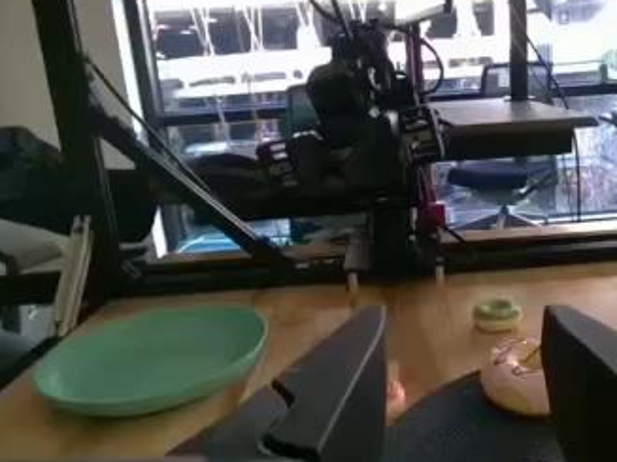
In the comparison between point column 325, row 144 and point column 148, row 51, the closer to the camera is point column 325, row 144.
In the comparison between point column 389, row 153 and point column 68, row 227, the closer to the camera is point column 389, row 153.
In the comparison between point column 119, row 253 and point column 453, row 51, the closer to the camera is point column 119, row 253.
The distance separating point column 68, row 227 and point column 325, row 144 is roughly 41 cm.
